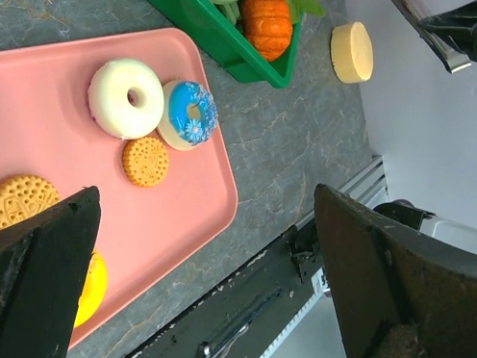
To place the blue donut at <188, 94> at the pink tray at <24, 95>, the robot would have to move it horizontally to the left in the image.
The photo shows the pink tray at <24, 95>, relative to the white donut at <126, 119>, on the left.
